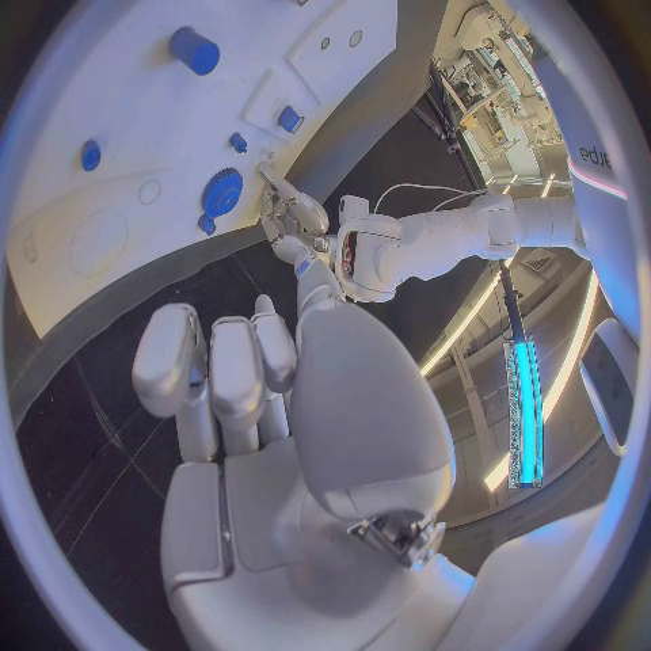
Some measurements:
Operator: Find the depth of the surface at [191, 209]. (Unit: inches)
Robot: 7.1in
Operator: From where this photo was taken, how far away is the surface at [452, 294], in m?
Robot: 1.120m
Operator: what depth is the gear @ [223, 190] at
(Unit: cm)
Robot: 18.7cm
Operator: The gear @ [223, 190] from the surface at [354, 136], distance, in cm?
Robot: 38.4cm
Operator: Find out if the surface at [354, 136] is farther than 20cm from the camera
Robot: yes
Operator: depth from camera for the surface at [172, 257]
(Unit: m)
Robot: 0.211m
